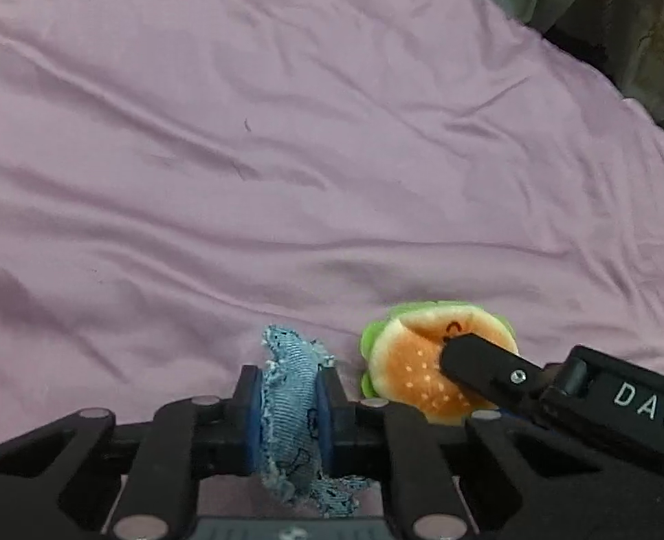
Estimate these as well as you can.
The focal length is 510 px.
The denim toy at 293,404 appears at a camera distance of 134 millimetres.
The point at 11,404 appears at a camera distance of 181 millimetres.
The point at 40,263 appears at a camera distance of 206 millimetres.
